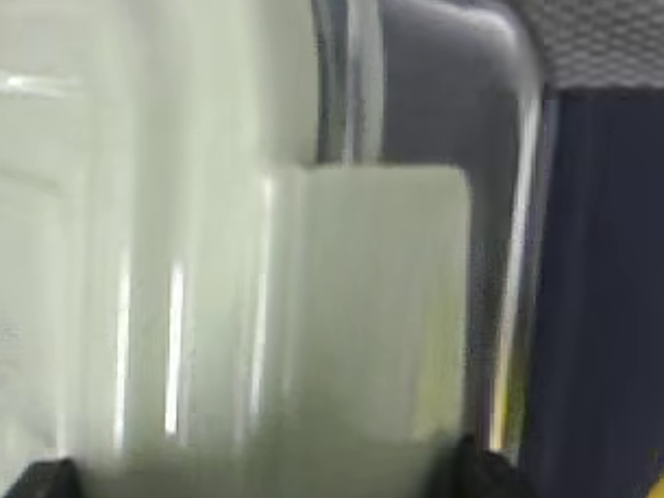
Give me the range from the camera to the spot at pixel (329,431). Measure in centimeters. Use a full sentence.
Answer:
In camera coordinates, the spot at pixel (329,431) has a depth of 9.5 centimeters.
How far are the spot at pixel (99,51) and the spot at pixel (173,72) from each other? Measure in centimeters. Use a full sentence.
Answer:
Going straight from the spot at pixel (99,51) to the spot at pixel (173,72) covers 1.2 centimeters.
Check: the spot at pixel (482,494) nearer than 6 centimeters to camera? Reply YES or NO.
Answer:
NO.
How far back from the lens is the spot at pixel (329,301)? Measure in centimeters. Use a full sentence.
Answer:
The distance between the lens and the spot at pixel (329,301) is 9.3 centimeters.
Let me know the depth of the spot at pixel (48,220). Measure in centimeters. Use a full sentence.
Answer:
The spot at pixel (48,220) lies at roughly 11.5 centimeters from the camera.
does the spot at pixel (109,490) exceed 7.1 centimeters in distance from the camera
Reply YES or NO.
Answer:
YES.
